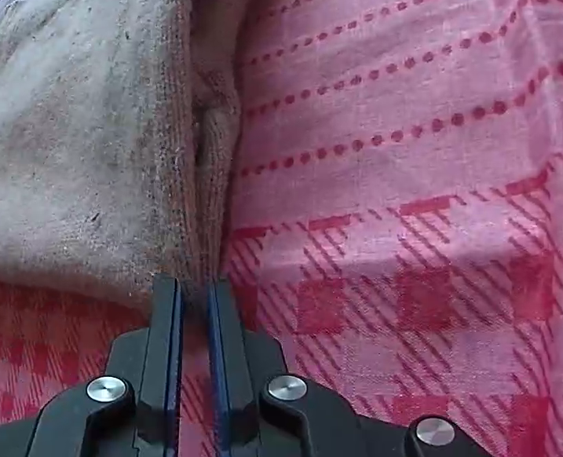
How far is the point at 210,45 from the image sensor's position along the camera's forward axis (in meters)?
0.142

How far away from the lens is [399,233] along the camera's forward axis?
0.342 feet

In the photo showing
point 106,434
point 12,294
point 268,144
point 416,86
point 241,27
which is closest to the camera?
point 106,434

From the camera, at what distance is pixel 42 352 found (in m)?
0.174

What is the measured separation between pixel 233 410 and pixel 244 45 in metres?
0.123

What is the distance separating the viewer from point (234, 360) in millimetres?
88

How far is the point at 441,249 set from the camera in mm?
97

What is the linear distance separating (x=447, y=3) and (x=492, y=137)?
0.137 ft

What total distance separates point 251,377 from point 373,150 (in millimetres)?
60

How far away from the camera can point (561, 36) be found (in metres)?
0.089

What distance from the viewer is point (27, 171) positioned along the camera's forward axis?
0.180 meters

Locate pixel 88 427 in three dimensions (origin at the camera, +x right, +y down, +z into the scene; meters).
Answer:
(-0.029, 0.032, 0.067)

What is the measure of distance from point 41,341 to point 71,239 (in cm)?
6.1

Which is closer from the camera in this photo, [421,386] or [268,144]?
[421,386]

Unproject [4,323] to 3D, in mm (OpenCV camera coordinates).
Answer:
(-128, 48, 199)

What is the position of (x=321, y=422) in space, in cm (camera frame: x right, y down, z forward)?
(0.7, 3.1, 7.3)

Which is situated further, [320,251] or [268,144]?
[268,144]

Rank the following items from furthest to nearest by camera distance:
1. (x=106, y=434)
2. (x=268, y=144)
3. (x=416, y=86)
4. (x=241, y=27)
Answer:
1. (x=241, y=27)
2. (x=268, y=144)
3. (x=416, y=86)
4. (x=106, y=434)

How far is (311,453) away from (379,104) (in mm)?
84

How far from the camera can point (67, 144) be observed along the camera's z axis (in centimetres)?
16.5

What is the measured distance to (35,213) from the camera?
16.4cm

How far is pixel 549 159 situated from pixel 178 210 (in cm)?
8.9
